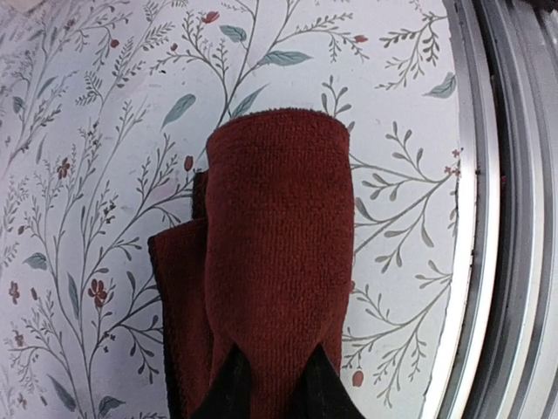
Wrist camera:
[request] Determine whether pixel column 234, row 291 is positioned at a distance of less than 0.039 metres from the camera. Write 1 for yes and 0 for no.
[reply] 0
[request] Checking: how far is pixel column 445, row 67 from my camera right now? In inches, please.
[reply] 5.5
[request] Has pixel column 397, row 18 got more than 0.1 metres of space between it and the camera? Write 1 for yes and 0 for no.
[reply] 1
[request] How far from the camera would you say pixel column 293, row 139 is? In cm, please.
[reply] 8.9
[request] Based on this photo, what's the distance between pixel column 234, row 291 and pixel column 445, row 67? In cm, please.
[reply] 16.2
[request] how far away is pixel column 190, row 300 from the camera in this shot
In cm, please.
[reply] 12.3
